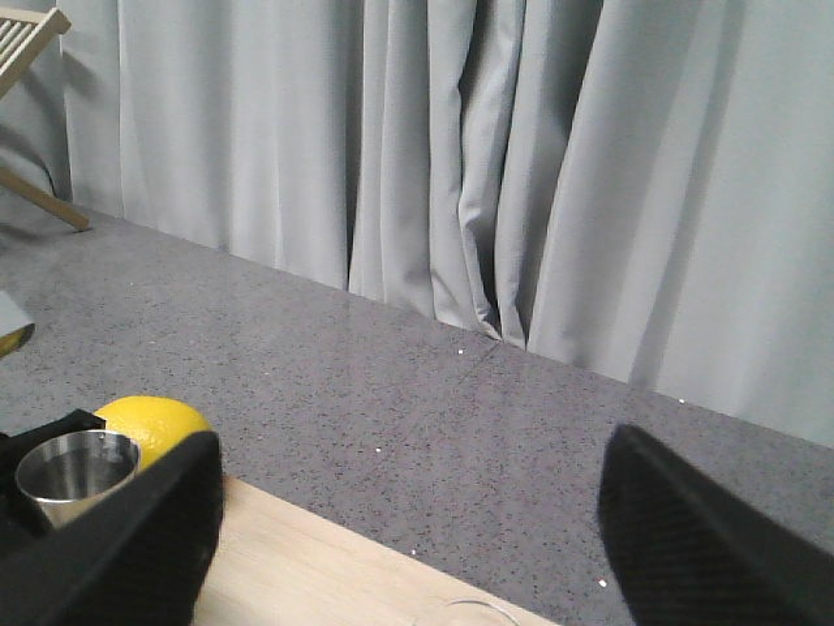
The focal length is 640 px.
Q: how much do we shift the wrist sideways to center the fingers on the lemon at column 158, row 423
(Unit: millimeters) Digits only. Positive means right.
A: -154
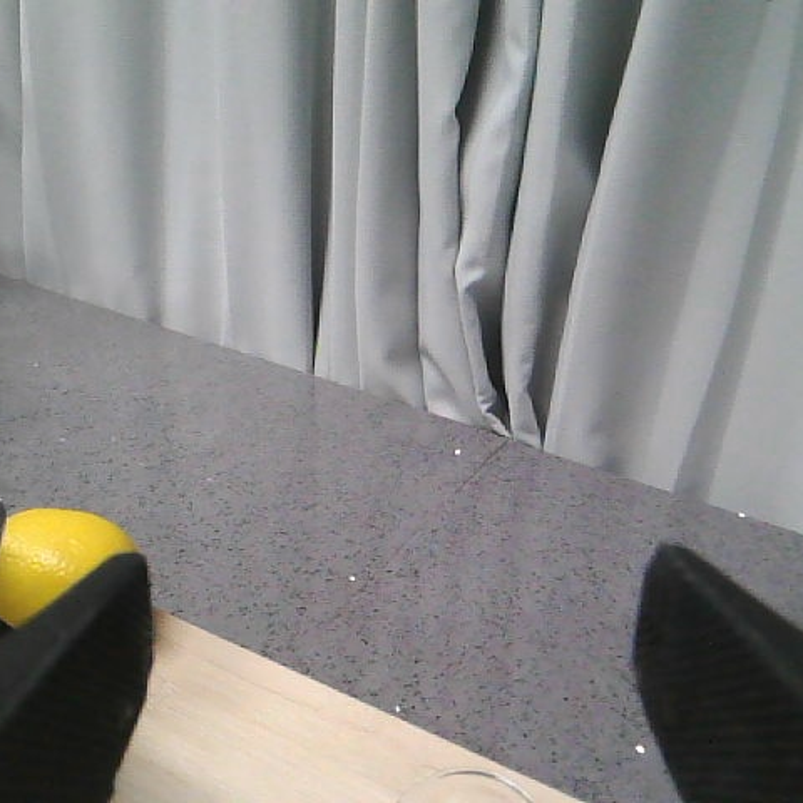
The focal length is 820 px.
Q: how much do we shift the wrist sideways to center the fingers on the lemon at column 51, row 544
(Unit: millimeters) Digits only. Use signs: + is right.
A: -162
